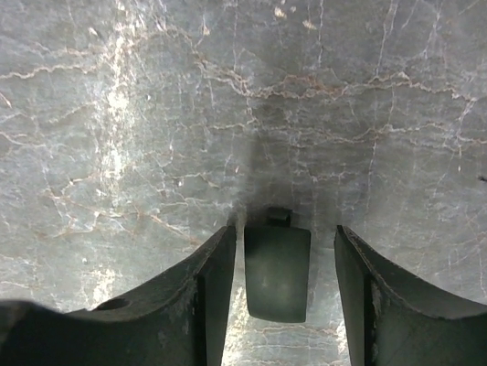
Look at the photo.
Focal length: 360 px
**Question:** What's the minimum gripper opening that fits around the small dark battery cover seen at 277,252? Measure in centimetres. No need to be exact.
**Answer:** approx. 3 centimetres

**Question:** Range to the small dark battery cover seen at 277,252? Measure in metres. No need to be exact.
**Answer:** approx. 0.15 metres

